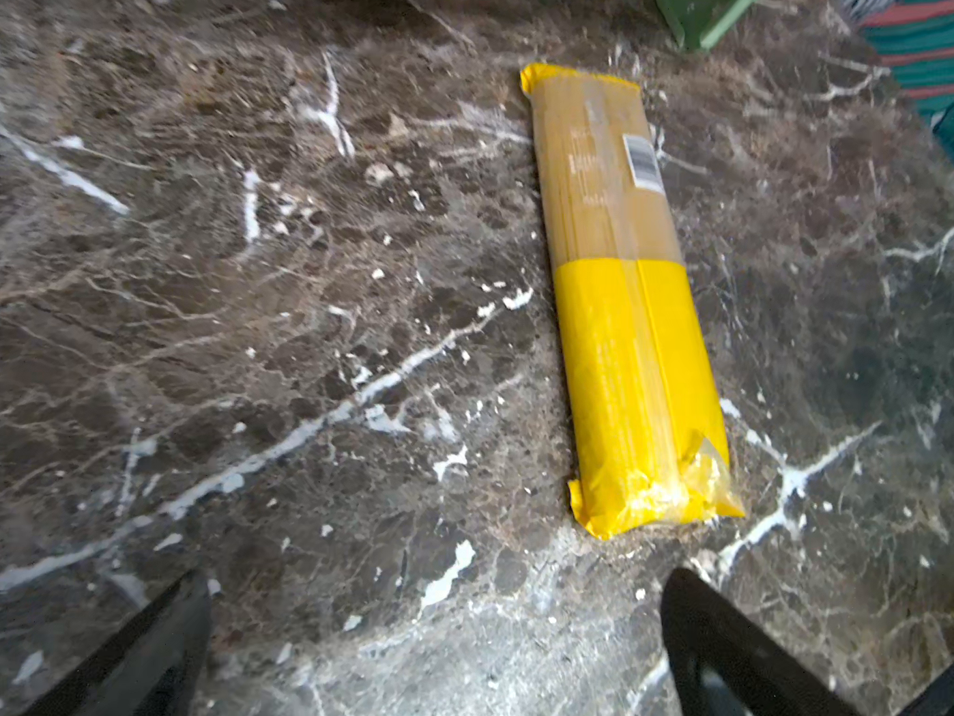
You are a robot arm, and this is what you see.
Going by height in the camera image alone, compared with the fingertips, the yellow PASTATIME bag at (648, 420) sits higher.
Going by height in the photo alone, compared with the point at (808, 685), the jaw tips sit higher.
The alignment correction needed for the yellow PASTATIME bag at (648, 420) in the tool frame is 10.5 centimeters to the right and 4.7 centimeters down.
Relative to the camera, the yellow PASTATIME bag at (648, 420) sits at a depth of 22.1 centimeters.
